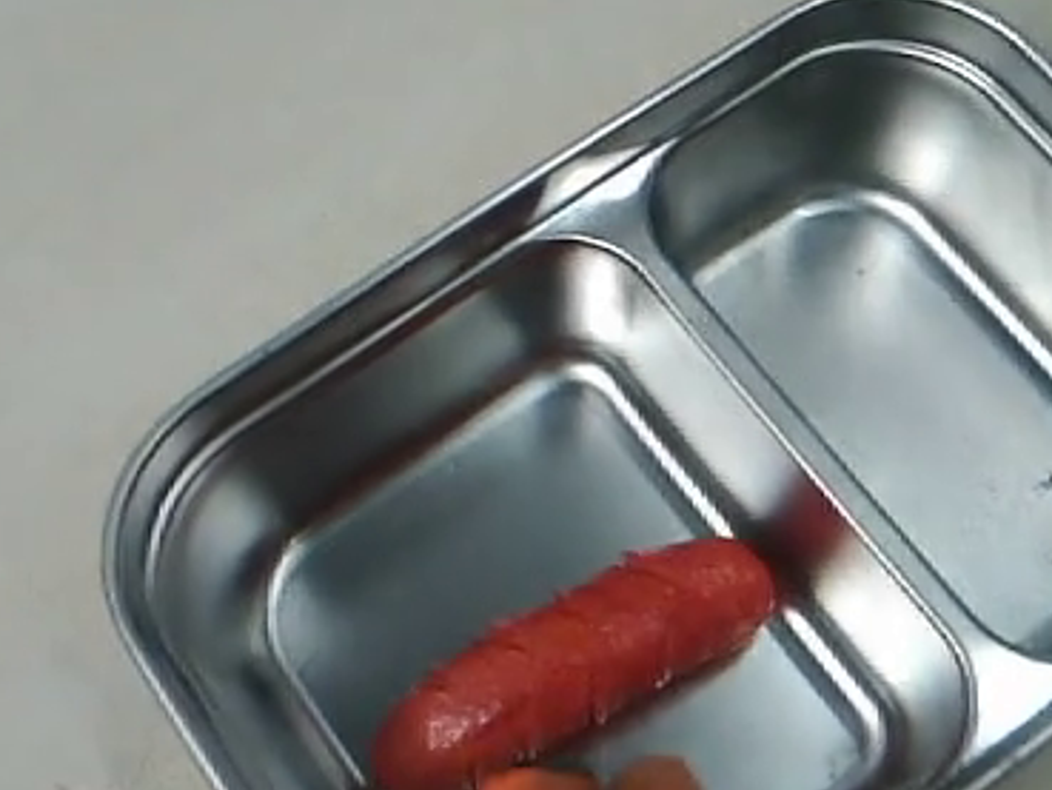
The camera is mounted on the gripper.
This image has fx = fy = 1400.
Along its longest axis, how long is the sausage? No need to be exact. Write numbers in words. four inches
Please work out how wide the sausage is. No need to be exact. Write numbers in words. one inch
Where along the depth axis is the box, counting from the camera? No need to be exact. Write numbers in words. eleven inches
